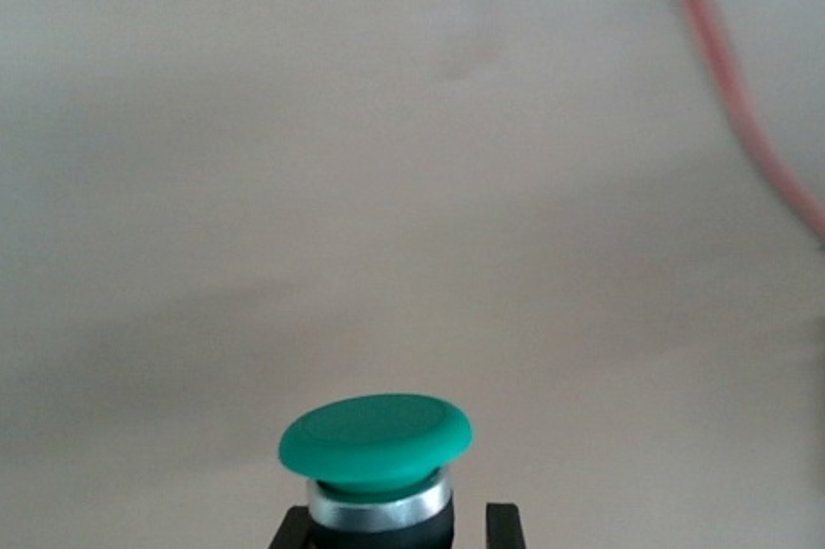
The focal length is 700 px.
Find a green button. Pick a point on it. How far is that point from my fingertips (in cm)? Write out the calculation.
Where the fingertips would meet: pixel (403, 543), depth ≈ 16.4 cm
Green button: pixel (366, 444), depth ≈ 12.8 cm
Ahead = object depth − fingertip depth = 12.8 − 16.4 = -3.6 cm
Right of the fingertips ≈ -0.4 cm
Down from the fingertips ≈ -3.2 cm
Total distance = √(ahead² + right² + down²) = √((-3.6)² + (-0.4)² + (-3.2)²) = 4.8 cm
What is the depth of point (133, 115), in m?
0.25
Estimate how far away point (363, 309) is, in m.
0.29
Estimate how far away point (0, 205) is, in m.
0.25
